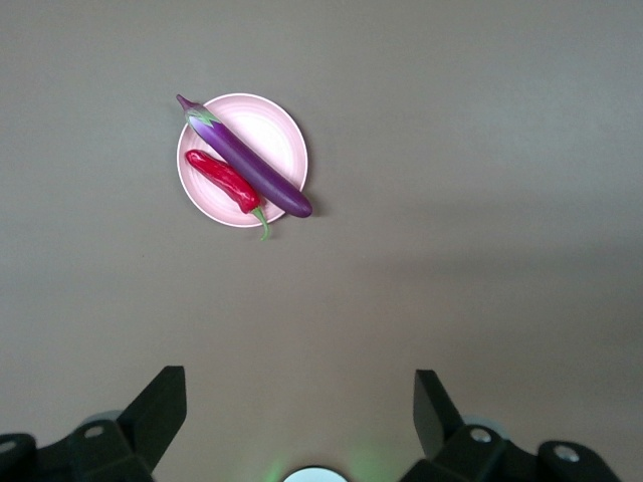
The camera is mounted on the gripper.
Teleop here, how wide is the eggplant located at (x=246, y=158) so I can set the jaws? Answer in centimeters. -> 3.8 cm.
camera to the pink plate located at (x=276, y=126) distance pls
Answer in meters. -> 0.594 m.
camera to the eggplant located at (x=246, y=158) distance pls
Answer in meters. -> 0.556 m.
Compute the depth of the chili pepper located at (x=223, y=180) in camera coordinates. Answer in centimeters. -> 57.9 cm.
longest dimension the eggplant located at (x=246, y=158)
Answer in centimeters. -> 23.7 cm.
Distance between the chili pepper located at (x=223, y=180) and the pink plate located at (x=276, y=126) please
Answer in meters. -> 0.116 m.
